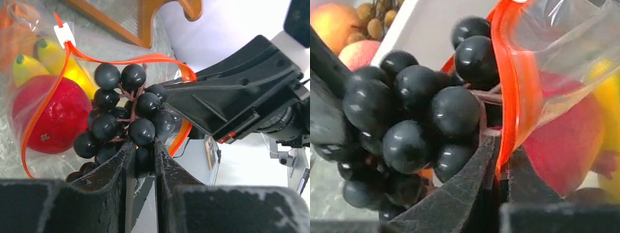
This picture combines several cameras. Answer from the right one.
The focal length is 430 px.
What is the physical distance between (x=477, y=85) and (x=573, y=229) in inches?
5.34

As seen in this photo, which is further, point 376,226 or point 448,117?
point 448,117

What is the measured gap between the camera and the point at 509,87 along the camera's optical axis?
131mm

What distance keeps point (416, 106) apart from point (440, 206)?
0.260 feet

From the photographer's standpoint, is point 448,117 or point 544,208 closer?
point 544,208

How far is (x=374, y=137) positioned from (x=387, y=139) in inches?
0.47

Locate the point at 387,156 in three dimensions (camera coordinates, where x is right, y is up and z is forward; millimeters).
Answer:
(-27, -14, 153)

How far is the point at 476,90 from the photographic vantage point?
16.5cm

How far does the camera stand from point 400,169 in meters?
0.15

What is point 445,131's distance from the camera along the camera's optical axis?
152mm

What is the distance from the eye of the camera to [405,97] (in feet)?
0.54

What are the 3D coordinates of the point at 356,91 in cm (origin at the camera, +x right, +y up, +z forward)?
(-3.9, 0.9, 16.1)

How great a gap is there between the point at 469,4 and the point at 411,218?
309mm

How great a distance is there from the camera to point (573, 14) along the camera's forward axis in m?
0.19

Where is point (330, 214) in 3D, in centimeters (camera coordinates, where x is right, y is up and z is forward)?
(-15.7, -11.5, 53.1)

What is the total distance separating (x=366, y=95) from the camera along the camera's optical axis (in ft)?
0.52

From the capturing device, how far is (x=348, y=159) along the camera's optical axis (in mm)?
188

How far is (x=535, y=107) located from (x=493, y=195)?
44 millimetres

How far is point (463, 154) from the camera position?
15.1 centimetres

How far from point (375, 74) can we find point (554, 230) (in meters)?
0.15
